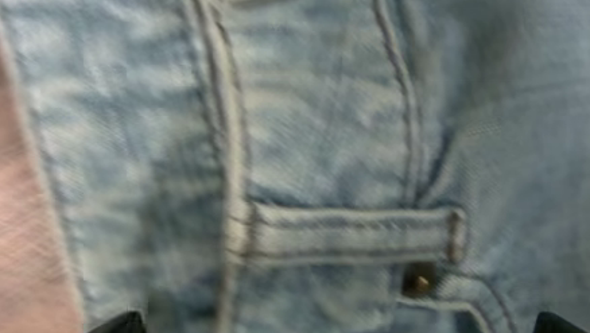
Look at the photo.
Prompt: what depth is the surface at (171, 162) at
I need it in centimetres. Number only.
Response: 11

Prompt: Where along the depth axis is the surface at (228, 213), counting from the camera? I need it in centimetres. Number only.
Response: 11

Prompt: Tell me how far into the scene the copper rivet at (419, 281) sits, measured from the camera. I need it in centimetres. Number only.
Response: 12

